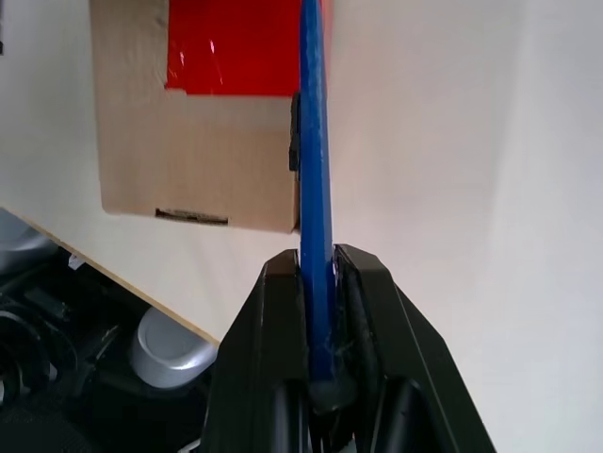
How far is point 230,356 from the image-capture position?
0.201 feet

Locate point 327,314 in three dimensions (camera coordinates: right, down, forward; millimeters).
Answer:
(6, 18, 73)

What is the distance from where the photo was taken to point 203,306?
237 mm

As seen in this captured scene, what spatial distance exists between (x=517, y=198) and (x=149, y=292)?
227mm

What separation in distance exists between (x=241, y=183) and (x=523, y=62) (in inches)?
5.78

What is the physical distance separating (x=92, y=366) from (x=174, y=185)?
0.282 m

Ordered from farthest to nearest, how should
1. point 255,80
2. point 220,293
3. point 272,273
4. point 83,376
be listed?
point 83,376 > point 220,293 > point 255,80 > point 272,273

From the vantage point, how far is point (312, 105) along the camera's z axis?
0.088 meters

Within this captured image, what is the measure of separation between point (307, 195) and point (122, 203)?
104mm

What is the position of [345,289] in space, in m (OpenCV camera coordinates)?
(0.010, 0.013, 0.077)

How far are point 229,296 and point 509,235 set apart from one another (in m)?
0.164

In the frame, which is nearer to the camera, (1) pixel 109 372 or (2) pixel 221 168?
(2) pixel 221 168

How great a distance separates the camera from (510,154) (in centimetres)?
18.1

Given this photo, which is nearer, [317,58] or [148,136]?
[317,58]

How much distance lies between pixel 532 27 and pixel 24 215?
1.099 feet

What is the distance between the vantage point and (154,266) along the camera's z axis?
24.2cm

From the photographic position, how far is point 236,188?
0.456ft

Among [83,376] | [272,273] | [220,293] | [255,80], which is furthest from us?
[83,376]

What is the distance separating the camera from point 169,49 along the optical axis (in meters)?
0.135

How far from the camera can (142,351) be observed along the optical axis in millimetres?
354

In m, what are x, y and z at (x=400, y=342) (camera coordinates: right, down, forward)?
(0.018, 0.020, 0.062)

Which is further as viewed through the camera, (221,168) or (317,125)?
(221,168)

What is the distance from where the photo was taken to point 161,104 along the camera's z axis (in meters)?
0.140
